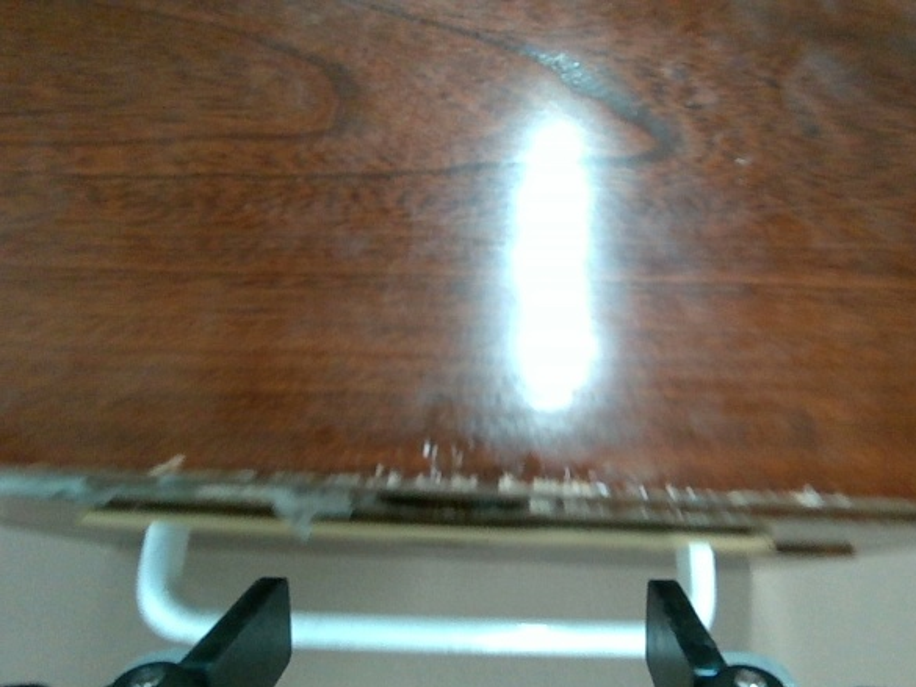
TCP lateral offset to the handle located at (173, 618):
Left 7.9 centimeters
